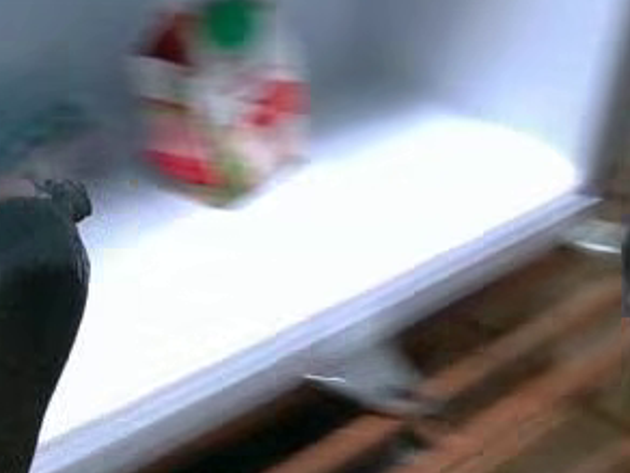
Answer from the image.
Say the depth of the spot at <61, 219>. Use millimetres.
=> Roughly 93 millimeters
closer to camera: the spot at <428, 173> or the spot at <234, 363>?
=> The spot at <234, 363>
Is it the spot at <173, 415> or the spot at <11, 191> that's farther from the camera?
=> The spot at <11, 191>
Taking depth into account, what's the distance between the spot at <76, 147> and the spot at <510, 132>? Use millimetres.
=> Roughly 247 millimeters
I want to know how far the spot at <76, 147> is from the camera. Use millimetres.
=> Roughly 453 millimeters
